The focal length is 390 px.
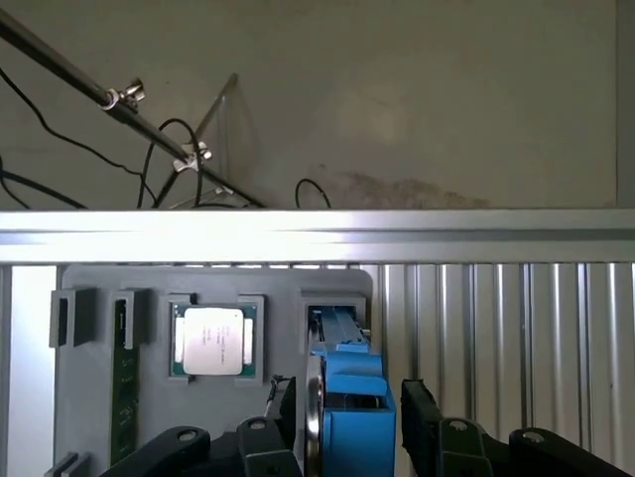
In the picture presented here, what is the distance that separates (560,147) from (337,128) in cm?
63.9

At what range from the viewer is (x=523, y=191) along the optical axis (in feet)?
3.613

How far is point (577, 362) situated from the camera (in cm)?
27.0

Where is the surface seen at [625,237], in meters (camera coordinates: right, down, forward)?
(0.218, -0.004, 0.273)

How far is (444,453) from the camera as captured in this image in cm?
8.2

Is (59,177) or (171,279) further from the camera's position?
(59,177)

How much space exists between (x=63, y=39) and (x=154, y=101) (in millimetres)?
330

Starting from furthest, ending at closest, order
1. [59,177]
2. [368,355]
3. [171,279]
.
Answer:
[59,177]
[171,279]
[368,355]

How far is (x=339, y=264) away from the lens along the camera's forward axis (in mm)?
271

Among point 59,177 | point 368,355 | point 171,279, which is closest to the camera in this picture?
point 368,355

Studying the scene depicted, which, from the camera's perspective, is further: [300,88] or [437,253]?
[300,88]

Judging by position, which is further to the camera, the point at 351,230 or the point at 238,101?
the point at 238,101

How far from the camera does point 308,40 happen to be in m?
1.116

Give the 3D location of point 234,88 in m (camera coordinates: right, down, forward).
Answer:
(-0.233, -0.436, 1.102)

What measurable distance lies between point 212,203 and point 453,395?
2.767 feet

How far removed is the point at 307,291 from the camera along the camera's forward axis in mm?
249

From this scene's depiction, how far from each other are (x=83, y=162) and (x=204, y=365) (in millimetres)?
1072

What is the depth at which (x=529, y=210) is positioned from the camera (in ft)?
0.893

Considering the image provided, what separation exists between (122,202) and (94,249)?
0.913 metres

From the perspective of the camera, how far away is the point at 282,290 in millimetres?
262

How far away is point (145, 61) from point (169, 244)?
1062mm

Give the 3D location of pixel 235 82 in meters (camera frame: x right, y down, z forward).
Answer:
(-0.230, -0.454, 1.103)

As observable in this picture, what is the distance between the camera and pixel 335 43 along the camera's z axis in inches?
43.99
